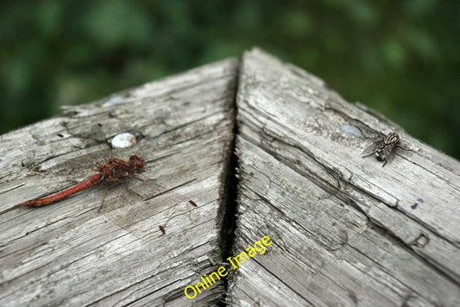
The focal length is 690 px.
1. Give the depth of the fly relative to the camera.
[a] 0.310 m [b] 0.111 m [c] 0.186 m
c
